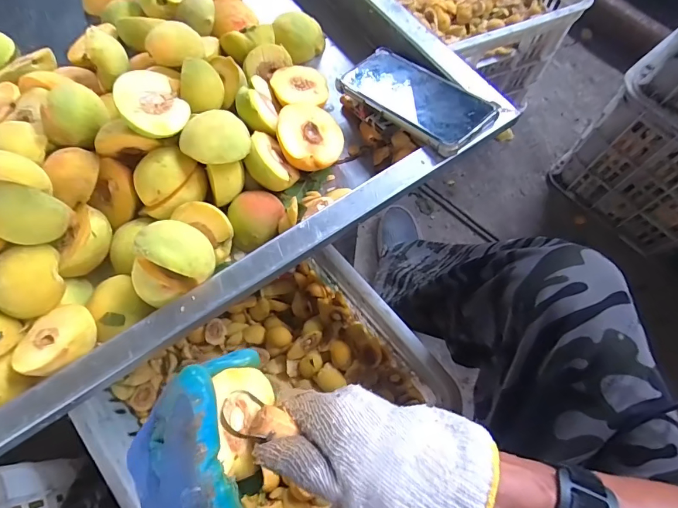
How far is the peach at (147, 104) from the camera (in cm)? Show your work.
Opposite edges: (114, 104), (188, 104)
Physical size parallel to the image plane ≈ 6.6 cm
Apparent size = 188 - 114 = 74 px
Focal length ≈ 400 px
Distance = focal length * physical size / apparent size = 400 * 6.6 / 74 = 35.7 cm
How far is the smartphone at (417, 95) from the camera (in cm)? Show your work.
Opposite edges: (347, 71), (475, 135)
Physical size parallel to the image plane ≈ 14.6 cm
Apparent size = sqrt((475 - 347)^2 + (135 - 71)^2) = 143 px
Distance = focal length * physical size / apparent size = 400 * 14.6 / 143 = 40.8 cm
